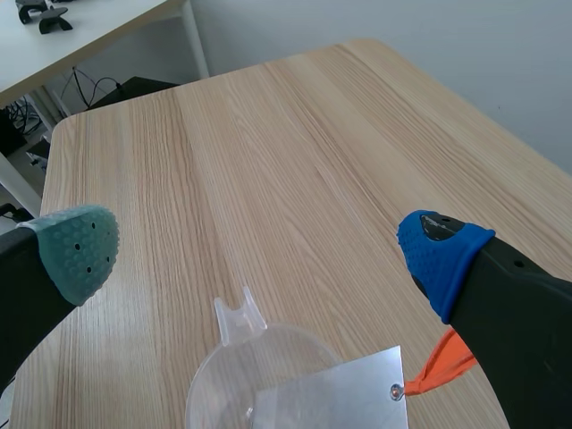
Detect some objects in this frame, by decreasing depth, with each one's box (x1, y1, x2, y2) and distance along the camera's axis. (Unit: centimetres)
- black plastic part: [0, 203, 33, 223], 133.0 cm
- black plastic part: [39, 6, 72, 34], 79.5 cm
- white desk: [0, 0, 208, 216], 73.0 cm
- clear plastic bowl: [186, 288, 341, 429], 29.4 cm

